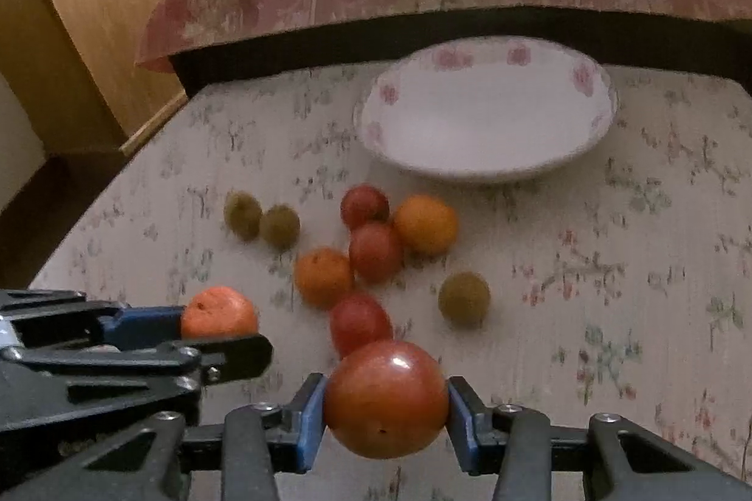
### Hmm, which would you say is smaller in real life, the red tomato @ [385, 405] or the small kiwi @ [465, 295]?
small kiwi

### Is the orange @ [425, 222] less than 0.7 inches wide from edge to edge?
No.

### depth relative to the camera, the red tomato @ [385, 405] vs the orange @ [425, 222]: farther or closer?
closer

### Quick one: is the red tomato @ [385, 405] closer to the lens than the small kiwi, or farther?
closer

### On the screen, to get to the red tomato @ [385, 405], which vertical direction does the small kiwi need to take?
down

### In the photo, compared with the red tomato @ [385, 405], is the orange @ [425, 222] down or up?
up

